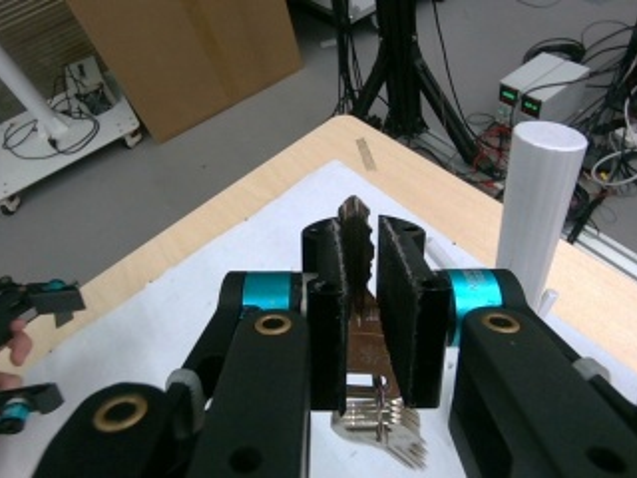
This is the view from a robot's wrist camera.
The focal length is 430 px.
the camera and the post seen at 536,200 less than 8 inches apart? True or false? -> True.
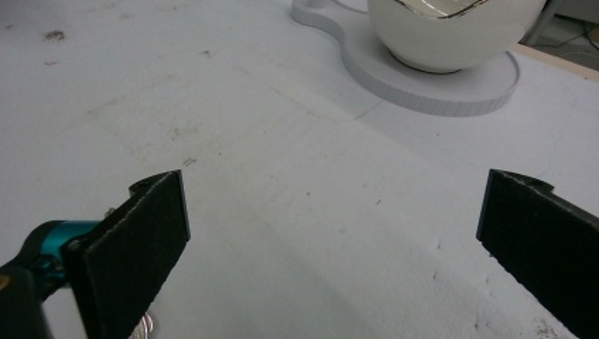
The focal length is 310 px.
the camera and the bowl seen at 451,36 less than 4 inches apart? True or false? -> False.
